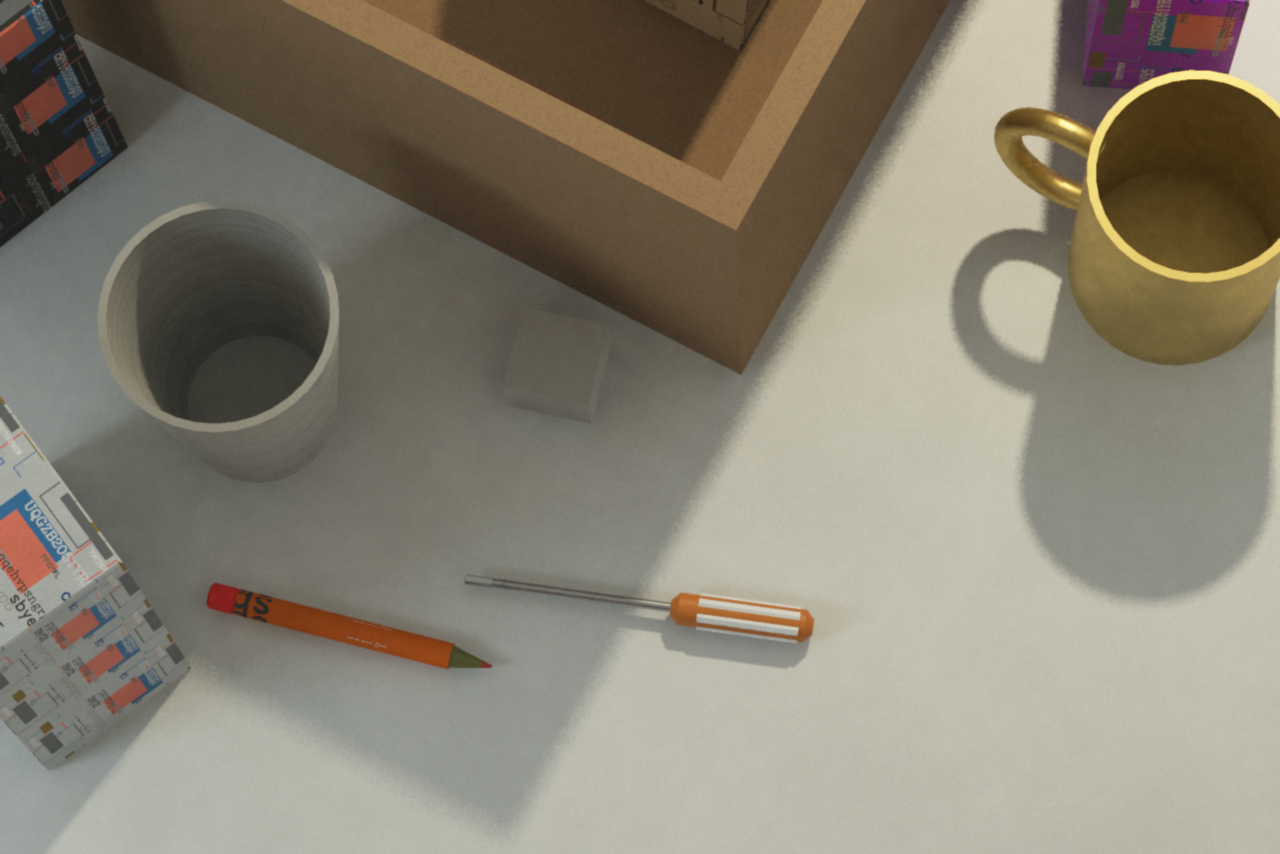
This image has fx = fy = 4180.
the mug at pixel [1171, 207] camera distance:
153 cm.
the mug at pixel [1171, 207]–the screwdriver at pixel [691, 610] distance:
23 cm.
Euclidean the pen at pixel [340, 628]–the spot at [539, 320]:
13 cm.
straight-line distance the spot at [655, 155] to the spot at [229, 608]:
25 cm.
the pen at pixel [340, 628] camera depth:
150 cm.
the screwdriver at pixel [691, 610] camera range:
149 cm.
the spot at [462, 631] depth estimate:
150 cm.
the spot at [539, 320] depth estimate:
151 cm.
